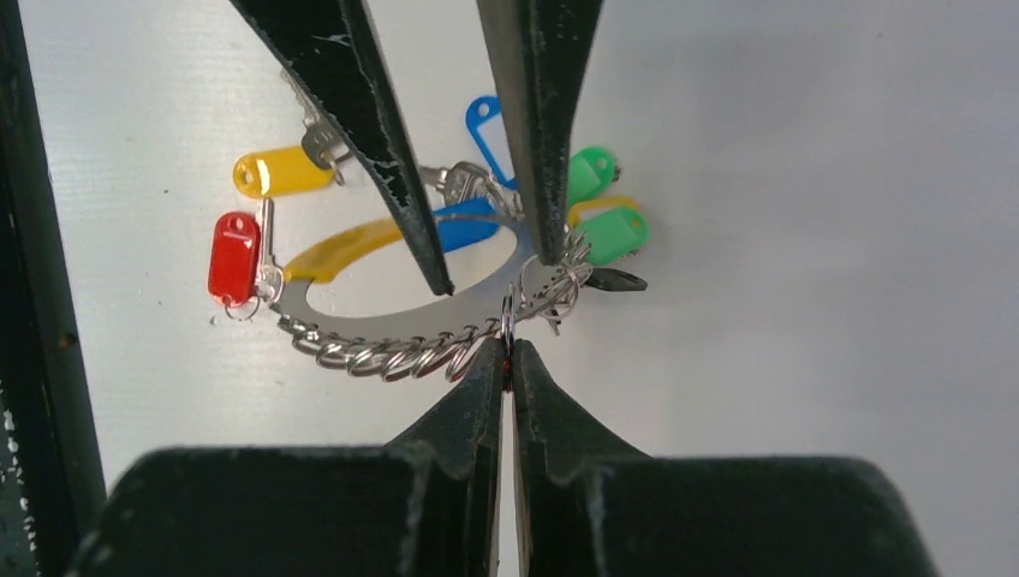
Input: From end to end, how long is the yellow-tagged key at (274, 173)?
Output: 4.1 centimeters.
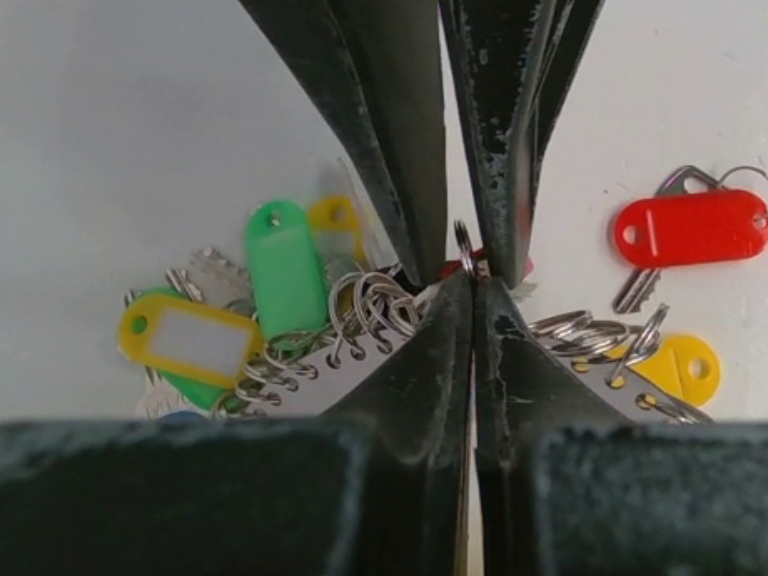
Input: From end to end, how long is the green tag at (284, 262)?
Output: 4.1 centimeters.
